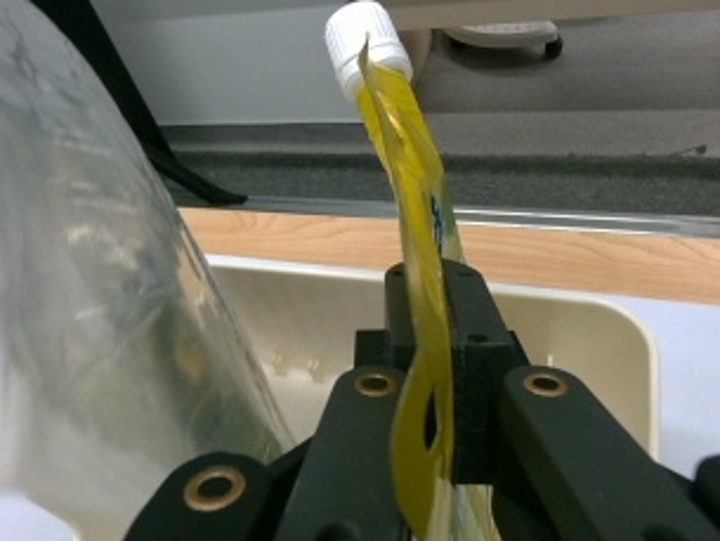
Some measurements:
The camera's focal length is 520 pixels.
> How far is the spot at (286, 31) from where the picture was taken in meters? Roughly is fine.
1.3 m
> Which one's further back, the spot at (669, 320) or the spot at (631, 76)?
the spot at (631, 76)
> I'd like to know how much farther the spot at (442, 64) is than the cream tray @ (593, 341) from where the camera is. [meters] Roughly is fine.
1.5 m
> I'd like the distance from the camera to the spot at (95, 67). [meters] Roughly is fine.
1.3 m
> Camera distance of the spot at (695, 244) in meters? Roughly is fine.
0.3 m
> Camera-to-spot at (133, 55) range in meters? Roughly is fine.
1.5 m
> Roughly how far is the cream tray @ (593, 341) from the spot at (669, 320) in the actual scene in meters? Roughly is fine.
0.1 m
